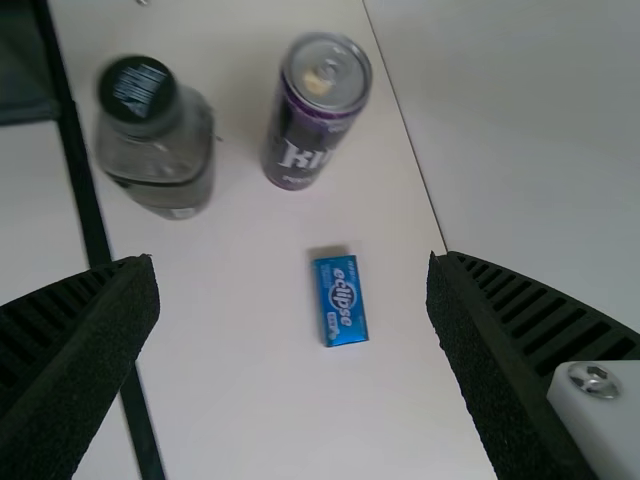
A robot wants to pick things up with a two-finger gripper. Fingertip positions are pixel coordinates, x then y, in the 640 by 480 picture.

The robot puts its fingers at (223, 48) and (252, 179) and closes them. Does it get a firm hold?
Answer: No

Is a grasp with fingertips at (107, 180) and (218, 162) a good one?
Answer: No

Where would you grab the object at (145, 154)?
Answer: [[93, 101], [203, 88]]

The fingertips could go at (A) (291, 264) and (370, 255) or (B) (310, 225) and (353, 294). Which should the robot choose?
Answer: A

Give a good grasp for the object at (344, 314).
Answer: [[304, 303], [368, 295]]

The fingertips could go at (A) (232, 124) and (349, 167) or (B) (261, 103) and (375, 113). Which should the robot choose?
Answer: B

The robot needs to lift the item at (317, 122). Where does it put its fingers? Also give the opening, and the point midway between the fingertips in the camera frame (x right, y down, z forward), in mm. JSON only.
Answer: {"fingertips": [[262, 72], [372, 122]], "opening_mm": 78, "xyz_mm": [-1, -92, 254]}

